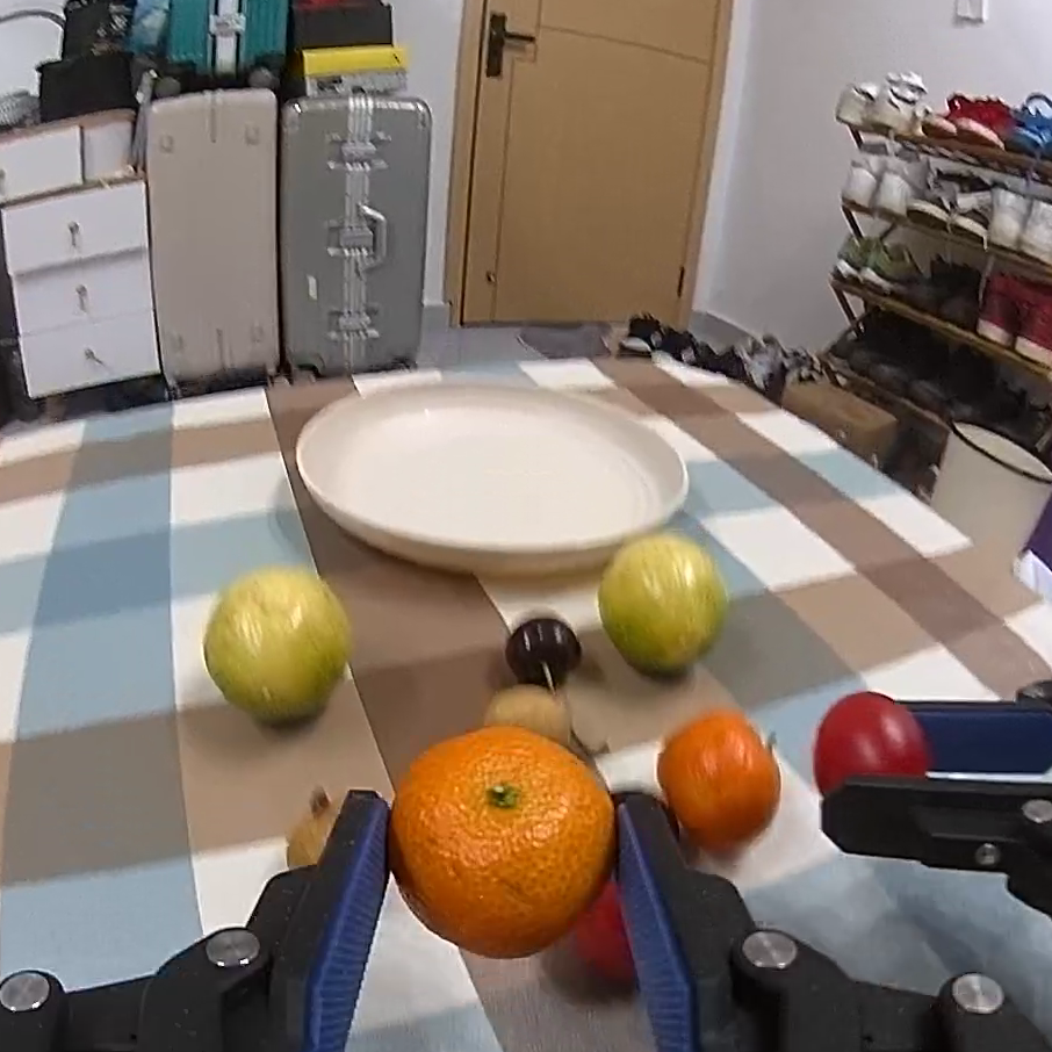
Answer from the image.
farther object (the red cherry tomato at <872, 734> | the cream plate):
the cream plate
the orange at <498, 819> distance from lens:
0.110 metres
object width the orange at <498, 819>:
0.037 metres
